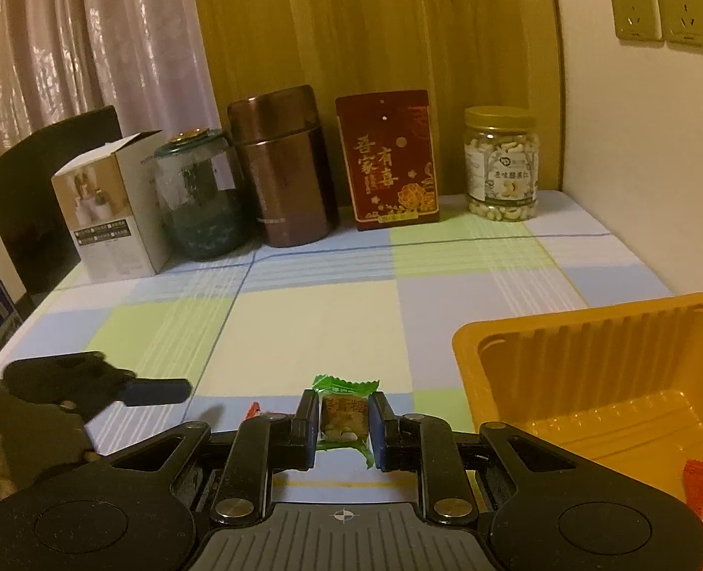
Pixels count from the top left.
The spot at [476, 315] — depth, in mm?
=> 301
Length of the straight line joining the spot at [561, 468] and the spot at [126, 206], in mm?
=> 495
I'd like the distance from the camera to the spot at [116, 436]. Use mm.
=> 235
